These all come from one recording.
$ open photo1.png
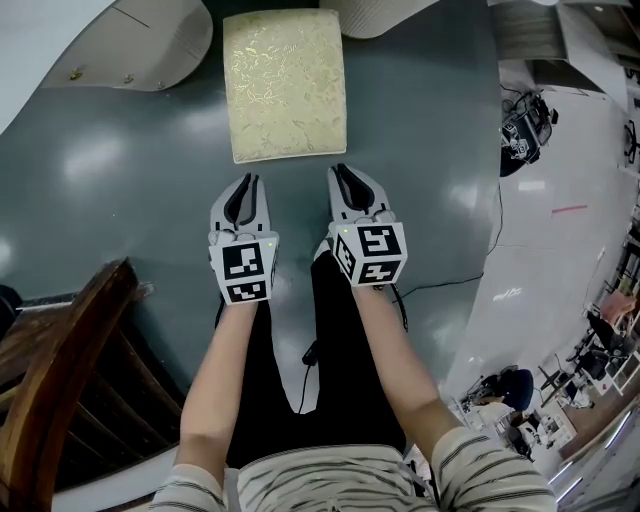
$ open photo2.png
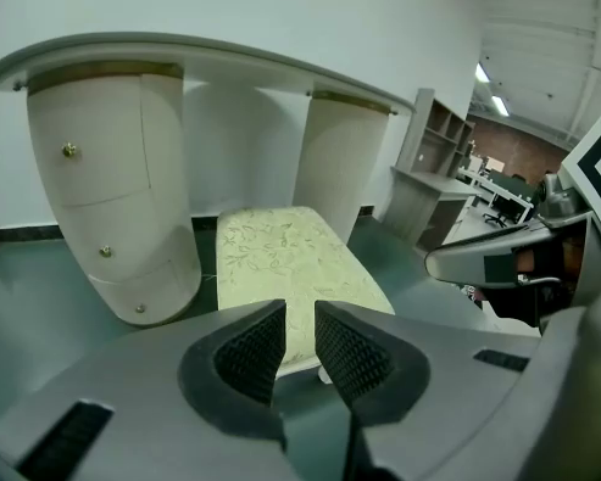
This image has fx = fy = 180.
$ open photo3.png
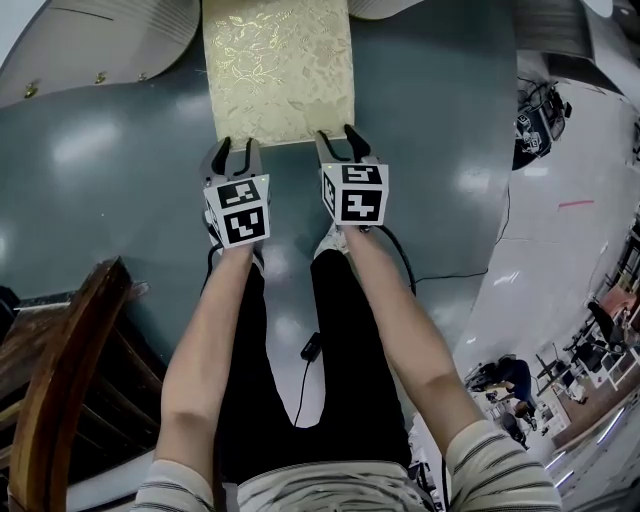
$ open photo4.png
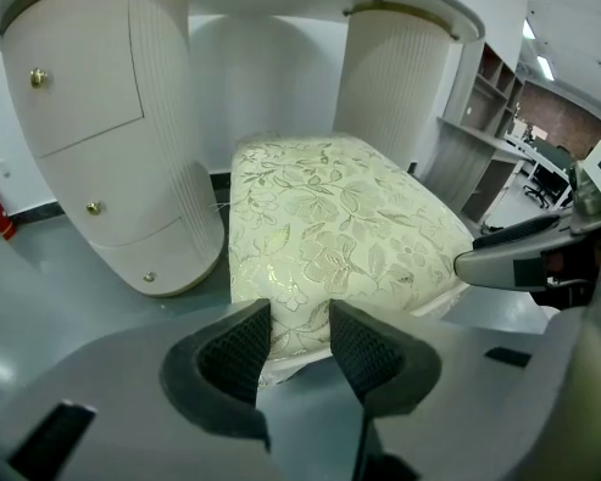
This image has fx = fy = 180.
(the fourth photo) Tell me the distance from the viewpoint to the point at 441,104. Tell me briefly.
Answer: 76.2 cm.
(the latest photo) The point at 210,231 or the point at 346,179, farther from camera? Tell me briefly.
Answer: The farther one is the point at 210,231.
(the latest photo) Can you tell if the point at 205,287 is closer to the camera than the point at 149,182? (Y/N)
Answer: N
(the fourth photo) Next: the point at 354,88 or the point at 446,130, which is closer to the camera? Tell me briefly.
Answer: The point at 354,88 is nearer the lens.
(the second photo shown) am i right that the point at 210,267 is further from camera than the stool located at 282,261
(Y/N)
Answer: Y
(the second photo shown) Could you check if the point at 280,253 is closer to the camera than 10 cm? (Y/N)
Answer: N
